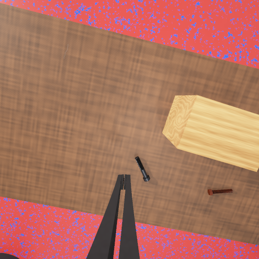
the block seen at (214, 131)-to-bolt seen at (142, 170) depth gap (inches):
2.8
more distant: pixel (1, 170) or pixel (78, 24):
pixel (1, 170)
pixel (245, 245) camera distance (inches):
10.1
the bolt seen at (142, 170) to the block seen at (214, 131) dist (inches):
4.2
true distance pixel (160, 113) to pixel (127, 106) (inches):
1.8
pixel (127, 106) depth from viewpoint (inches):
8.3
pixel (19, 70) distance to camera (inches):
7.8
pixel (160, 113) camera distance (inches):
8.4
